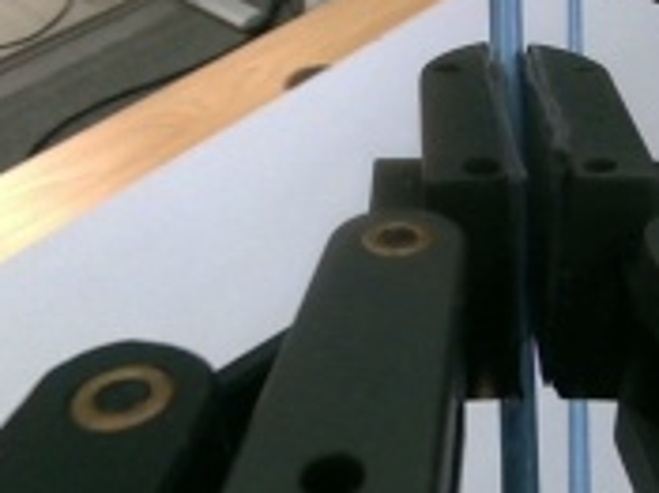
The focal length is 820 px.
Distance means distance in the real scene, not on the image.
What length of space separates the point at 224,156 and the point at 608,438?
0.301 meters

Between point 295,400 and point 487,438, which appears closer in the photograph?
point 295,400

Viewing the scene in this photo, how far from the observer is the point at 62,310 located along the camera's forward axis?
46.3 cm

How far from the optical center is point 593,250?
0.278 ft

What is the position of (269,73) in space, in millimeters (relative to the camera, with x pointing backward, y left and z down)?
(-644, 44, -135)

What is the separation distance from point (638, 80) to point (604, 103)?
0.527m

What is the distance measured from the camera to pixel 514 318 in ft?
0.294

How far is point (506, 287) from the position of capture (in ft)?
0.291

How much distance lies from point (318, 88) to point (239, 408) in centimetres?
53.6

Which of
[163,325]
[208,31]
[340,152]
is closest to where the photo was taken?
[163,325]

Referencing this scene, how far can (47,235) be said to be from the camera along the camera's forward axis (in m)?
0.531

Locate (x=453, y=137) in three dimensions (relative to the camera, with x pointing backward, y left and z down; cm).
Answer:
(-9.4, -1.5, -1.3)

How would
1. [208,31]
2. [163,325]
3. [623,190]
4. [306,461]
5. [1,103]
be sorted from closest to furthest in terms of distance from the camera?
[306,461], [623,190], [163,325], [1,103], [208,31]

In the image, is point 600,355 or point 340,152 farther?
point 340,152

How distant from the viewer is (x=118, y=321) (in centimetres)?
45.4

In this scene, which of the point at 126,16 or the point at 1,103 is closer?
the point at 1,103

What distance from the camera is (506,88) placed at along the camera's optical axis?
10.9 centimetres

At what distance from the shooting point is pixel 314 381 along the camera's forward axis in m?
0.063

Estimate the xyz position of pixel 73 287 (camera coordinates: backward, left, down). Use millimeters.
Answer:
(-474, 136, 22)

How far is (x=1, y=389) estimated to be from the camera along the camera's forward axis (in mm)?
430
